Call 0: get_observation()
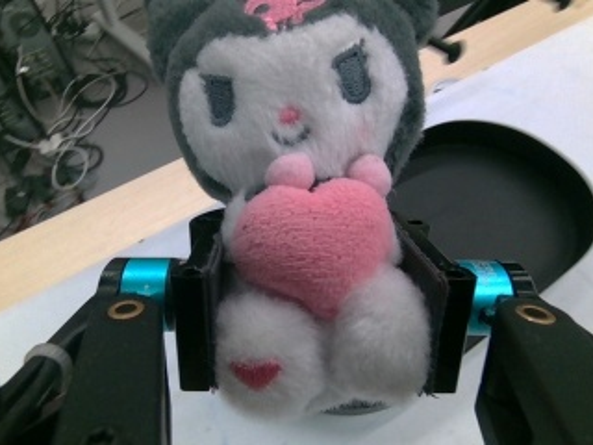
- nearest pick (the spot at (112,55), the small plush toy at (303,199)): the small plush toy at (303,199)
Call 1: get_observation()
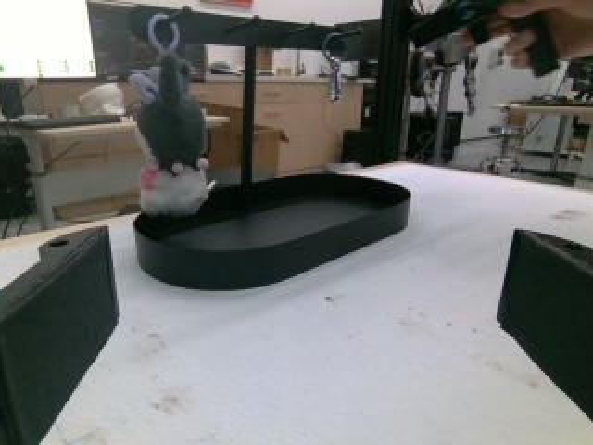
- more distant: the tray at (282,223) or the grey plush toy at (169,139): the tray
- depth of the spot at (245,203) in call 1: 42.6 centimeters
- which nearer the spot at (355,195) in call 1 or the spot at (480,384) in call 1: the spot at (480,384) in call 1
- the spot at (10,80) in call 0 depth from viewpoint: 114.5 centimeters
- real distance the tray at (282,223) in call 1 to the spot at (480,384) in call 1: 25.0 centimeters
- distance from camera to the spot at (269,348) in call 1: 21.3 centimeters
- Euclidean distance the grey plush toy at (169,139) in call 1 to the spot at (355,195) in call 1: 25.7 centimeters
